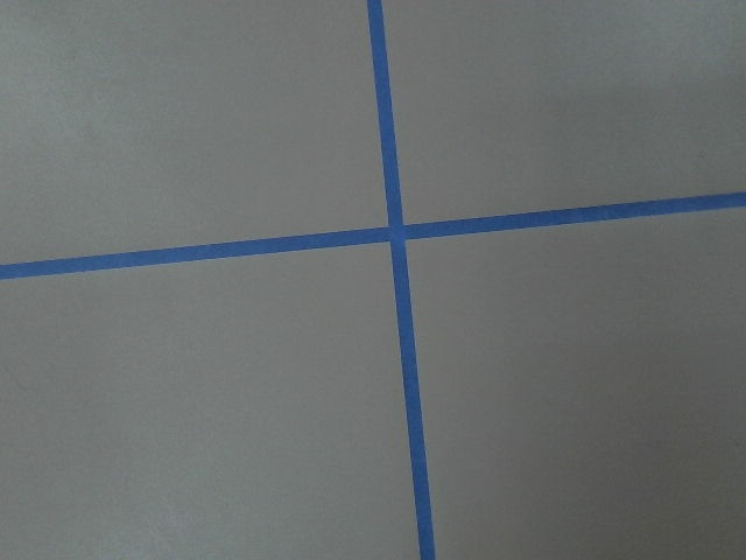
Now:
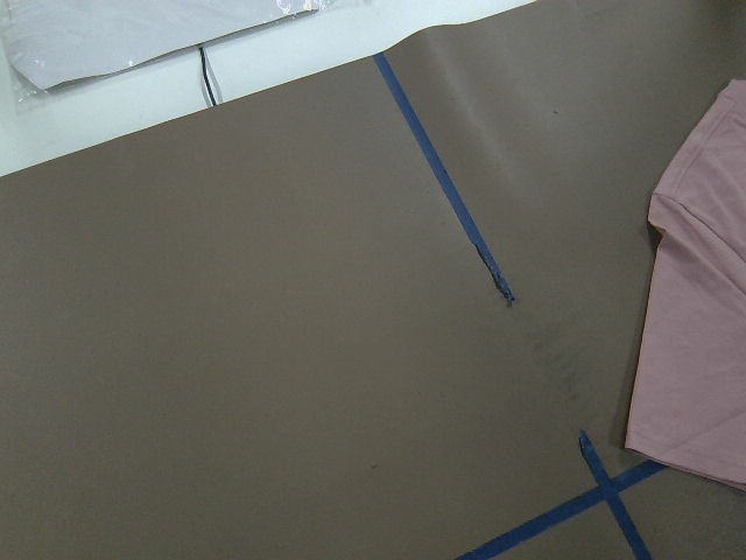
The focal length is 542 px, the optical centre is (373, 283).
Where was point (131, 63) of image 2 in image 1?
out of view
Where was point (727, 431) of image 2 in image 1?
out of view
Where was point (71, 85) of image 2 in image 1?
out of view
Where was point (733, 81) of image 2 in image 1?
out of view
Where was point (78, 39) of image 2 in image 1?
out of view
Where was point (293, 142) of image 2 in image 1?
out of view
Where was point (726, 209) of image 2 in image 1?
out of view
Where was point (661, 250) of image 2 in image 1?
out of view
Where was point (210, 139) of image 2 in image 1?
out of view
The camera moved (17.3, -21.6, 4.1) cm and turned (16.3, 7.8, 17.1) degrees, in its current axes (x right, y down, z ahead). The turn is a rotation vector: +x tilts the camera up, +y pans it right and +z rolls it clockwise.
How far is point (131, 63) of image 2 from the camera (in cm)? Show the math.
Same point in image 1: out of view, so can't triangulate
Depth ≈ 59.2 cm
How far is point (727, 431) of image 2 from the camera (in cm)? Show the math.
Same point in image 1: out of view, so can't triangulate
Depth ≈ 39.4 cm
